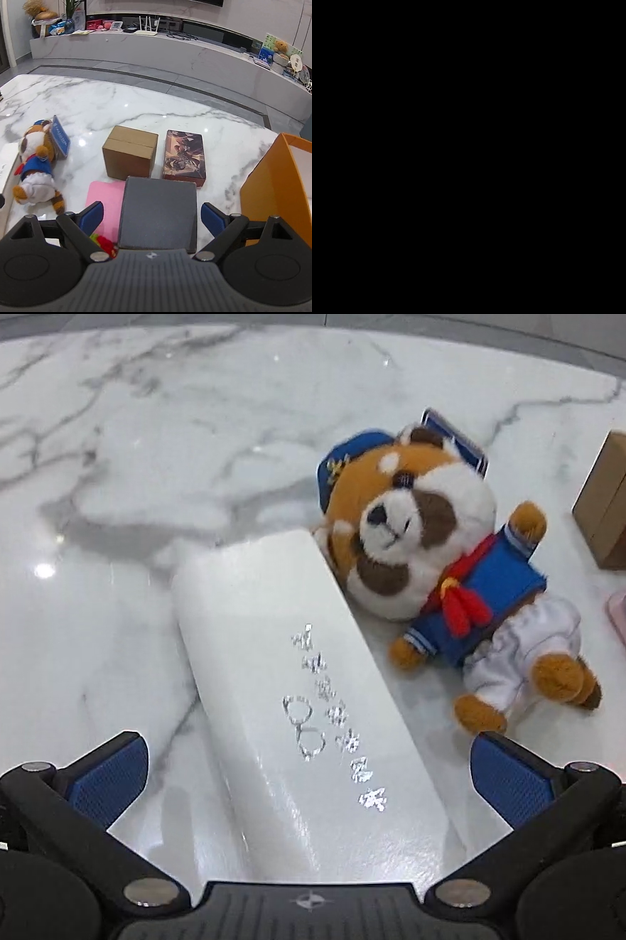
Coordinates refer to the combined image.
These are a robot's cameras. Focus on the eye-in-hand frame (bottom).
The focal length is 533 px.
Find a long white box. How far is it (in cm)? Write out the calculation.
Location: (300, 684)
Opposite edges: (212, 746), (393, 699)
Span in the image = √((393 − 212)² + (746 − 699)²) = 187 px
Real span ≈ 6.0 cm
Distance = focal length × real span / span in the image = 533 × 6.0 / 187 = 17.1 cm
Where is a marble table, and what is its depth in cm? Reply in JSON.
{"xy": [80, 507], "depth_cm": 25.6}
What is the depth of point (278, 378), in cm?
33.8
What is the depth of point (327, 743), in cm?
15.8
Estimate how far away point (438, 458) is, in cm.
18.9
